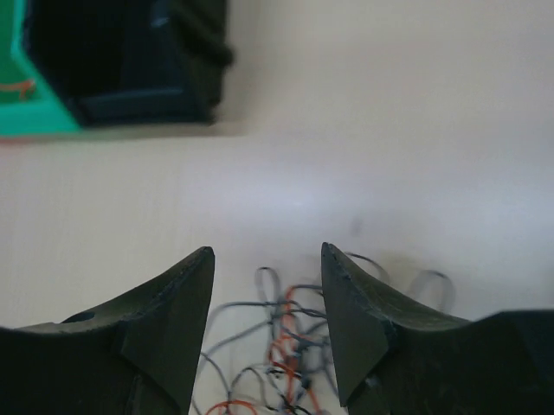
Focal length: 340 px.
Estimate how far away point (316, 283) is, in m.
0.22
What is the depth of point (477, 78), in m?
0.19
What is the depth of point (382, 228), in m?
0.20
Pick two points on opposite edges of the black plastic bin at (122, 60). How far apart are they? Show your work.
True span: about 13.1 cm
Edge pixels: (34, 63), (230, 63)
Apparent span = 230 - 34 = 196 px
